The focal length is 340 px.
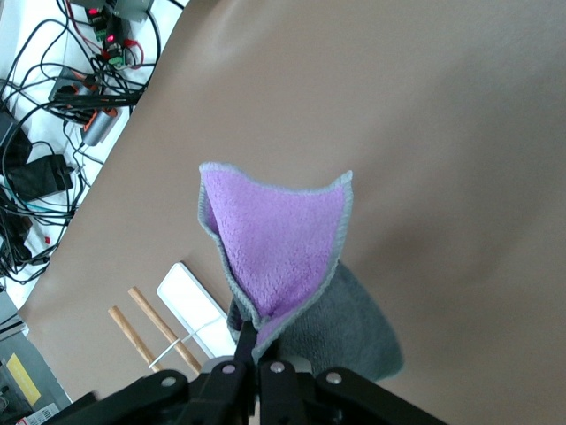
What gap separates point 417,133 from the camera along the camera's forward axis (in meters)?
0.411

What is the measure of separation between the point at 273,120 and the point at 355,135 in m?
0.123

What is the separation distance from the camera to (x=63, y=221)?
2.618ft

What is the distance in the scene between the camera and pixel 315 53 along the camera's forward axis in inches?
17.50

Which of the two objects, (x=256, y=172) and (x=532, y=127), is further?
(x=256, y=172)

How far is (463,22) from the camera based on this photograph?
0.367 metres

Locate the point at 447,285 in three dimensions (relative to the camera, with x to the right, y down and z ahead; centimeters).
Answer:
(20.7, 9.1, 43.3)

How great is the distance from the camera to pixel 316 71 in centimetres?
44.9

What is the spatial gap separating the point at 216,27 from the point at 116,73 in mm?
221

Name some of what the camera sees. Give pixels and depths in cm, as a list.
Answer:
- towel [274, 238]: 14.6 cm

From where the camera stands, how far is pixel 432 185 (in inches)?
16.38

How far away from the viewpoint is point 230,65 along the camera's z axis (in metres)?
0.505

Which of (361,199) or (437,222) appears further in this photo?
(361,199)

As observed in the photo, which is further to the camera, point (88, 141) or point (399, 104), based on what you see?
point (88, 141)

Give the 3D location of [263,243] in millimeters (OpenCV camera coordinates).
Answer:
(-9, 12, 147)

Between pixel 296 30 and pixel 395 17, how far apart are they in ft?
0.415

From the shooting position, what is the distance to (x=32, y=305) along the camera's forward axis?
0.967 meters

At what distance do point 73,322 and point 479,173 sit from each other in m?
0.972
